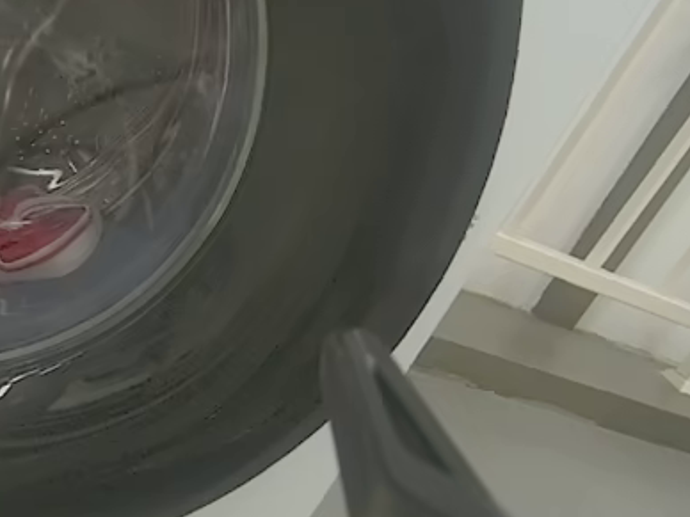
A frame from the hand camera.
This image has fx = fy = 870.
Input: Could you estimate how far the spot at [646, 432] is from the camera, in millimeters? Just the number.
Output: 1866
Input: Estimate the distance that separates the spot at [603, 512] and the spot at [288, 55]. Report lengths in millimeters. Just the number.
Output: 1313
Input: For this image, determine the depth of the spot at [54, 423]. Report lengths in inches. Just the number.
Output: 15.9
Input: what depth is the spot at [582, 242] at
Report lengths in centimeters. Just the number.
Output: 190.3
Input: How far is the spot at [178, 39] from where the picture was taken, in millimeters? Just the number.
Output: 390
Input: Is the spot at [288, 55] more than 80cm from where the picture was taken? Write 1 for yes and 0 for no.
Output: 0
